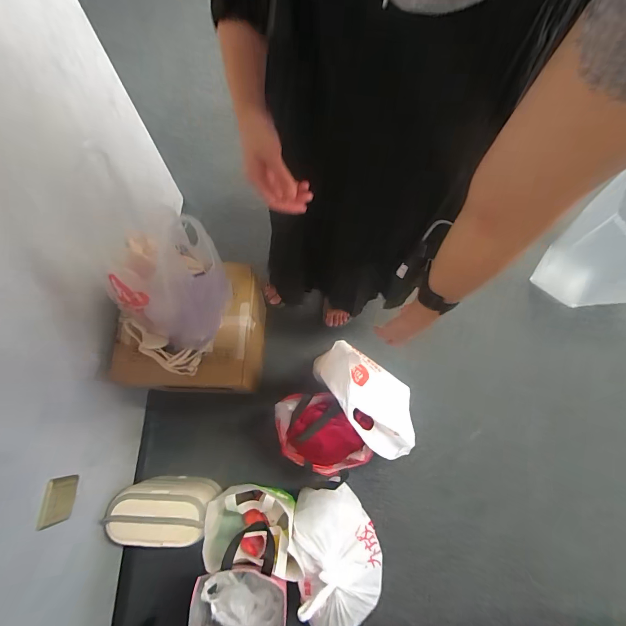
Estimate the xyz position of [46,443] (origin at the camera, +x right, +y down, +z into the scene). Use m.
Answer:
(-0.494, 0.242, 0.612)

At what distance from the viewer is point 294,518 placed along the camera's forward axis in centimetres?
84.8

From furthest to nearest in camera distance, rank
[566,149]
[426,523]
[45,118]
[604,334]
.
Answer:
1. [604,334]
2. [426,523]
3. [45,118]
4. [566,149]

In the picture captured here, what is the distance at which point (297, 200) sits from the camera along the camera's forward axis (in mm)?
449

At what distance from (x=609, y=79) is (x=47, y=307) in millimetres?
788

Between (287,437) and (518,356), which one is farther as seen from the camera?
(518,356)

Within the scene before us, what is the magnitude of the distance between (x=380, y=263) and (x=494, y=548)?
977 mm

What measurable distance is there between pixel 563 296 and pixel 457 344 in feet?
1.422

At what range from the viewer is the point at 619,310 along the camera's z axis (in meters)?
1.181

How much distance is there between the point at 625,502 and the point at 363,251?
1.243m

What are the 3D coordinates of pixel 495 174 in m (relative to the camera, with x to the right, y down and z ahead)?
(0.163, -0.124, 0.295)

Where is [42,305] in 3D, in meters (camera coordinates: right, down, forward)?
(-0.490, -0.014, 0.601)

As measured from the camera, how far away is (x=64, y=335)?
66.0cm

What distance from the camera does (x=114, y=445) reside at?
845 mm

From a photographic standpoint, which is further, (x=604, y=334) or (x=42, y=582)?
(x=604, y=334)

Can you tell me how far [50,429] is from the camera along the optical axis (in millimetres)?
622

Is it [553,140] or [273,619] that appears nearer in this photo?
[553,140]

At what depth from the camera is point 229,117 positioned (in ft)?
4.302

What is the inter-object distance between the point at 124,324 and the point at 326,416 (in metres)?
0.550

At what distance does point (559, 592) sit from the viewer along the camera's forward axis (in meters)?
0.962

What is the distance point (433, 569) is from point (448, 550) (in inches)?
2.93

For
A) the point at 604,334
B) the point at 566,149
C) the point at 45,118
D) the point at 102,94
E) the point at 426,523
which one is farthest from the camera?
the point at 604,334

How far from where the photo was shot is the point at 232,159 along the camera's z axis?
1298 millimetres
